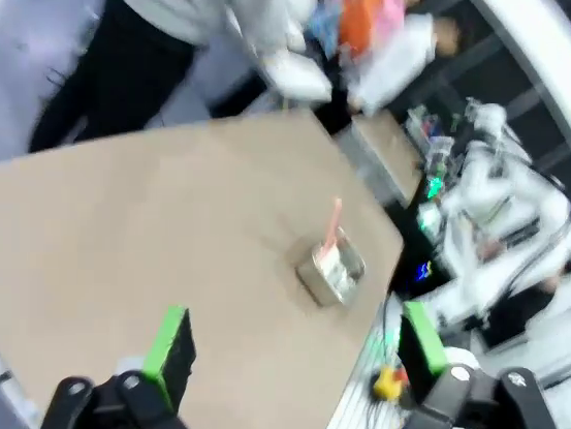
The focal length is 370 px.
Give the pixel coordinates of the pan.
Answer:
(330, 267)

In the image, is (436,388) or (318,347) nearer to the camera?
(436,388)

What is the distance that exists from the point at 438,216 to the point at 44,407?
2.186 m

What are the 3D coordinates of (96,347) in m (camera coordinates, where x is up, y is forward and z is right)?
(-0.155, 0.380, -0.220)

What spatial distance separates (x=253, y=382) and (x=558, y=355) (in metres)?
2.862

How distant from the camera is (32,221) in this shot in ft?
1.278

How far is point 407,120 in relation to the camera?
4164mm

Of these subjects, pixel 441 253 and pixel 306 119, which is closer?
pixel 306 119

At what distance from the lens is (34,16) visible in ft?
4.996

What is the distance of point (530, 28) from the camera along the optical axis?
3.226 metres

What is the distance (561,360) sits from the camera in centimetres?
216.0

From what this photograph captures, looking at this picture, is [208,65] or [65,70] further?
[208,65]

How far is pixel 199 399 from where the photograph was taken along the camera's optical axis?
0.441 meters

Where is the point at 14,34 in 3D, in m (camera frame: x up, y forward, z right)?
(0.893, 1.374, -1.364)

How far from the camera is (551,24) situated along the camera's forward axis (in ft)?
10.126

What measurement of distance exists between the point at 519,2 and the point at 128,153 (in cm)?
453.9

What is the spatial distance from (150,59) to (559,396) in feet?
9.612

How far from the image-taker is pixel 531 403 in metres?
0.075
